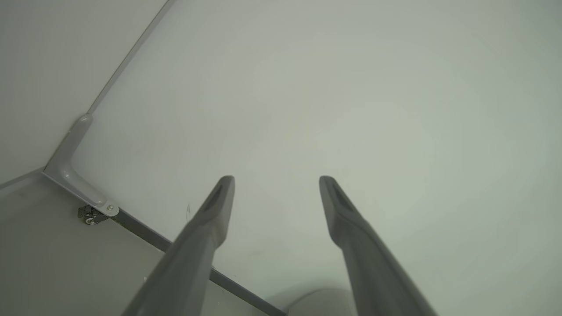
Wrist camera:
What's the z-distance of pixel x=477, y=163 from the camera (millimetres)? Approximately 603 millimetres
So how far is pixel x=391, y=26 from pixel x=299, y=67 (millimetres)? Approximately 228 millimetres
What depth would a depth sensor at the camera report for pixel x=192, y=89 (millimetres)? Approximately 502 millimetres
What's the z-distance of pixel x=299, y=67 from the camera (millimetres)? Approximately 502 millimetres
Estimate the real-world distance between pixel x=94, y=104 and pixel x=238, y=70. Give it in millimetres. Approximately 334 millimetres
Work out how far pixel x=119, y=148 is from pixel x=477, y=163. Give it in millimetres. Approximately 983 millimetres
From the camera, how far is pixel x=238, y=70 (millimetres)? Approximately 496 millimetres
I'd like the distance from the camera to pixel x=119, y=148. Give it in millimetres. Approximately 531 millimetres
